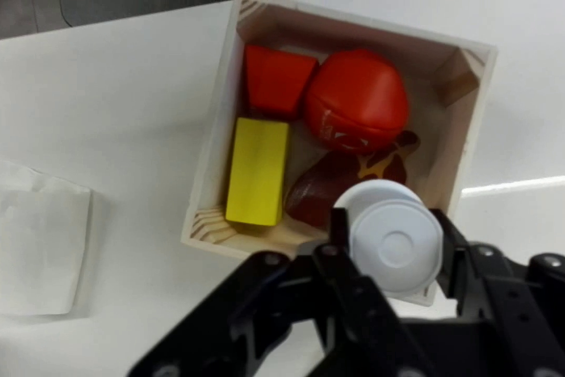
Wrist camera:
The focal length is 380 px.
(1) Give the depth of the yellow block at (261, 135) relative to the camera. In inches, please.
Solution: About 8.7 in.
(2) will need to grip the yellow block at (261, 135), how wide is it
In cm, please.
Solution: Around 3.0 cm, I'd say.
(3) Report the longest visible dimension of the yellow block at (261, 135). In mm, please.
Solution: I'd guess 60 mm.
